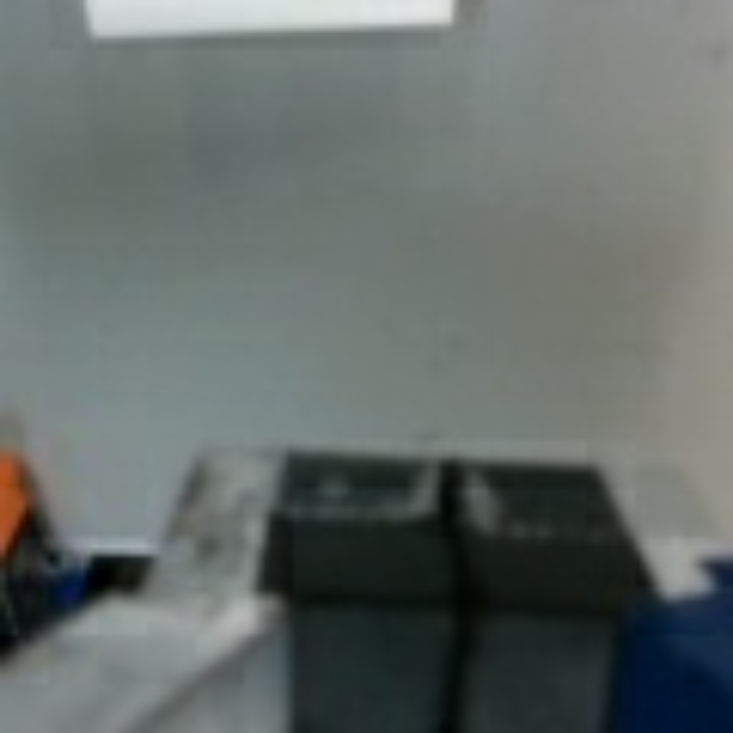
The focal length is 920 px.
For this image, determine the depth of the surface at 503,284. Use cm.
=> 16.0
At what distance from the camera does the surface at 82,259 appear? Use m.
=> 0.159
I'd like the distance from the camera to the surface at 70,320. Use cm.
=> 16.6
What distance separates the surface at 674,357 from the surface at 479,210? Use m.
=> 0.046
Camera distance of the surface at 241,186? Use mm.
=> 151
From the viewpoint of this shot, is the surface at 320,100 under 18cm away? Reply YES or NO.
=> YES
